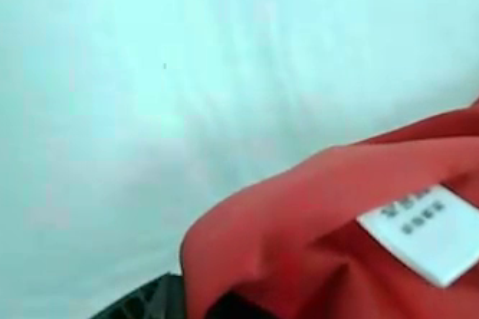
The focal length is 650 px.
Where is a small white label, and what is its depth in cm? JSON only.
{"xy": [430, 234], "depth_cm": 13.5}
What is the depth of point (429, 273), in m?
0.136
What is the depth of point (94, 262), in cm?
17.6
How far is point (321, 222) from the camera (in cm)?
13.2
